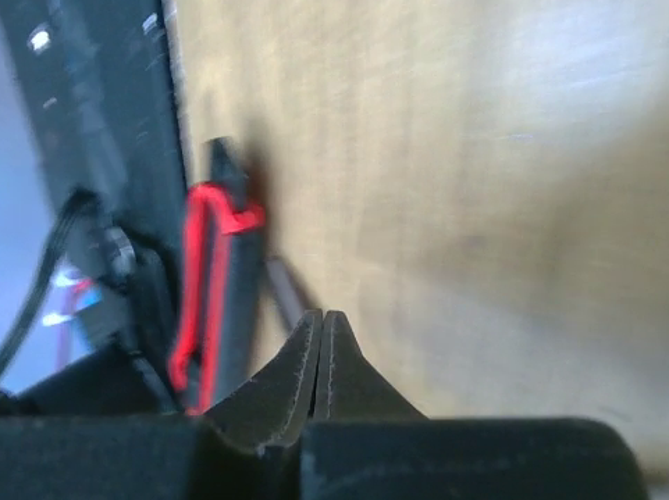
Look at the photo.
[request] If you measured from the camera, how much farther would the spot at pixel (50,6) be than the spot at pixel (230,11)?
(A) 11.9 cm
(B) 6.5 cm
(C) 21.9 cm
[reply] (B) 6.5 cm
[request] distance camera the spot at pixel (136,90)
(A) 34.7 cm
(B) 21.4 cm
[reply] (B) 21.4 cm
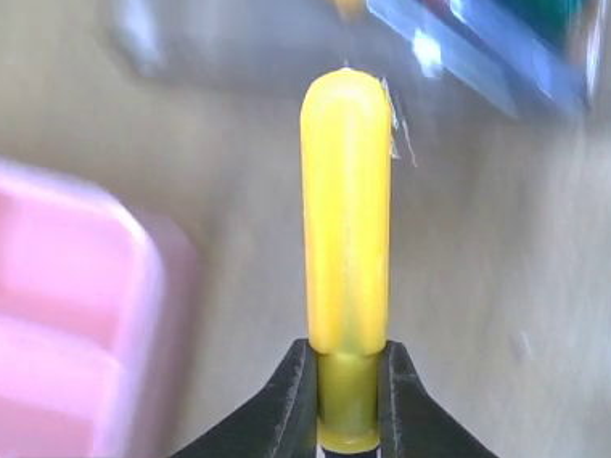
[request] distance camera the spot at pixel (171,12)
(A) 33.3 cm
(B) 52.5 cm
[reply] (A) 33.3 cm
